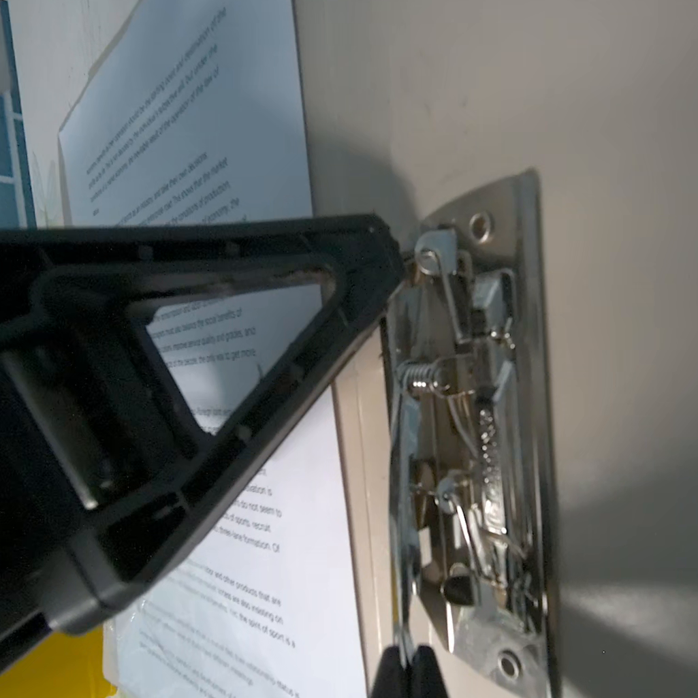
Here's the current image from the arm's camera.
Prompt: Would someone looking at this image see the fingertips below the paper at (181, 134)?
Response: Yes

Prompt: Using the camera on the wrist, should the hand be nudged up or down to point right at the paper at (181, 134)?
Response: Up

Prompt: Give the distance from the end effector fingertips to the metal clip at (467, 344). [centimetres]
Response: Approx. 6.4 cm

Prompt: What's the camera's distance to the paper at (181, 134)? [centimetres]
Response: Approx. 18.4 cm

